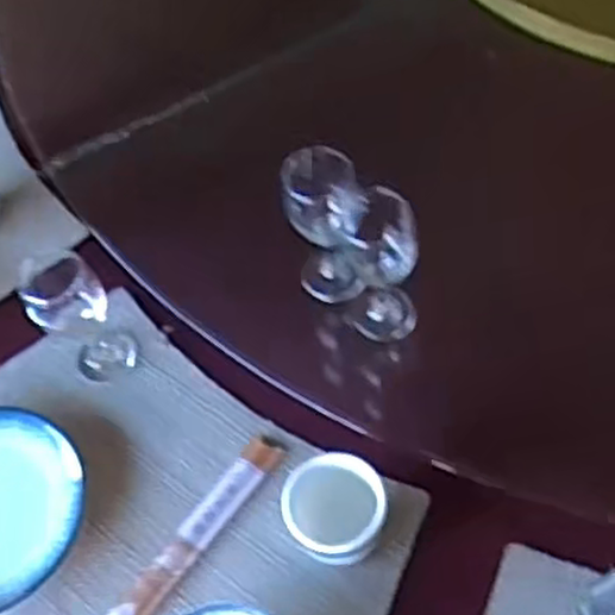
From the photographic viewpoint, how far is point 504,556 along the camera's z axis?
2.142 feet

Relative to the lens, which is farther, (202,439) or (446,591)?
(202,439)

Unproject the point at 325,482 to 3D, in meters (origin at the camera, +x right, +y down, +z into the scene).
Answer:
(0.014, 0.135, 0.672)

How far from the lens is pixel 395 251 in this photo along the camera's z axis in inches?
26.26

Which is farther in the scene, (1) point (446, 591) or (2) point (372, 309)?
(2) point (372, 309)

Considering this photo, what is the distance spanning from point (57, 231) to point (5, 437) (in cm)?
22.4

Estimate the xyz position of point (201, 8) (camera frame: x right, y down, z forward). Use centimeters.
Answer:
(-29.6, -83.7, 250.5)

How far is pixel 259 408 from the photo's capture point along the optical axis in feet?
2.491

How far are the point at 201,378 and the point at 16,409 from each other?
0.525 ft

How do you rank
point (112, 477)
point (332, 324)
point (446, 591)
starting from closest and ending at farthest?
point (446, 591) → point (112, 477) → point (332, 324)

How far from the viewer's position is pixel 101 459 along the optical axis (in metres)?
0.738

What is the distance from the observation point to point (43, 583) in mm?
675

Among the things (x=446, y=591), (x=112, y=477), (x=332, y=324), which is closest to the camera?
(x=446, y=591)

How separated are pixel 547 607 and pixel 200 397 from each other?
0.333 meters

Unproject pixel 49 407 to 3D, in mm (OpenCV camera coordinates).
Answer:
(-223, 87, 761)

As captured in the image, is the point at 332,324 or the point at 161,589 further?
the point at 332,324

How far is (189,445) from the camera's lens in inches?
29.18

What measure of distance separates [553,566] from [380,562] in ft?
0.430

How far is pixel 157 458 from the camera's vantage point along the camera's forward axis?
73.8cm

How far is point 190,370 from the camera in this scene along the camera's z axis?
2.561 feet

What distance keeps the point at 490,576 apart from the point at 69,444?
35.8 cm

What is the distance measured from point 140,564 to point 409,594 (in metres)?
0.212

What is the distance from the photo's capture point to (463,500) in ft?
2.245
